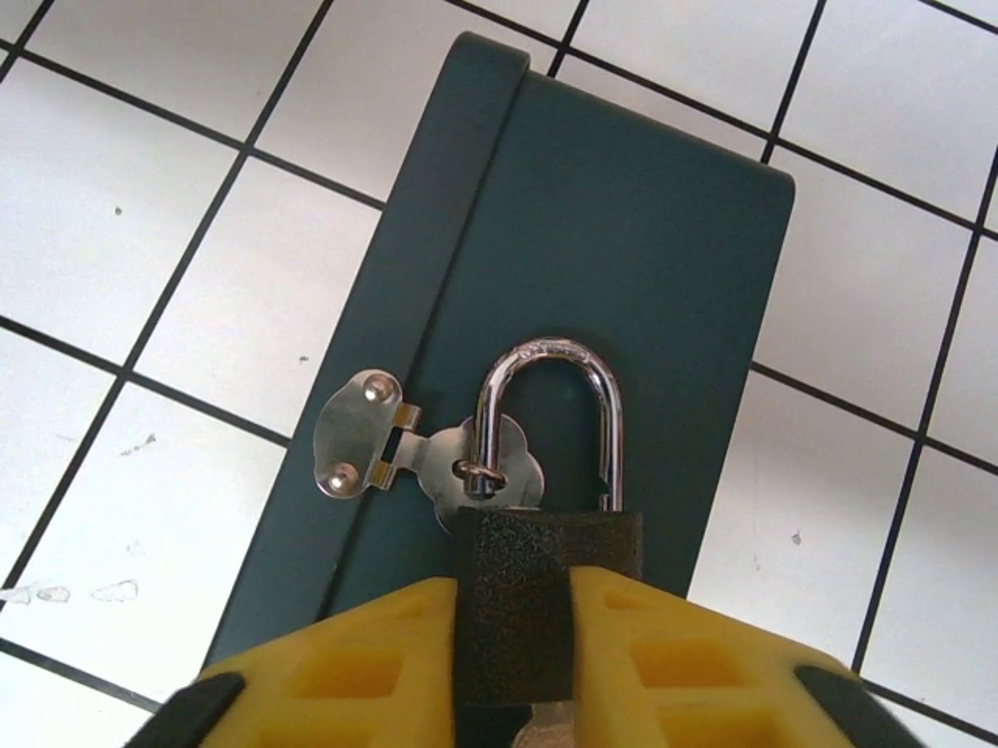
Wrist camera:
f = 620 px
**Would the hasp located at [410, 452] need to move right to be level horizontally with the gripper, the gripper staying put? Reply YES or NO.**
YES

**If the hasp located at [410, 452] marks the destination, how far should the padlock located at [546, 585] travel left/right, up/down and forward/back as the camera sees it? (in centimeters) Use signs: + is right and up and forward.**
-2, 2, 1

